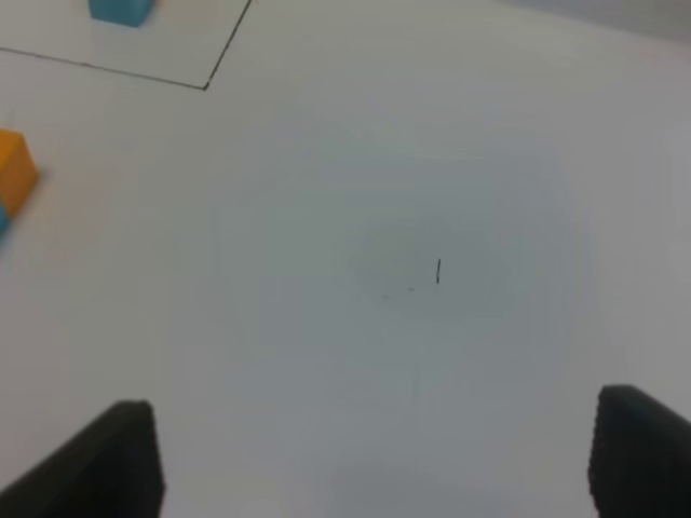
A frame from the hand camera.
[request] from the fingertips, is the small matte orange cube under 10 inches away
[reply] no
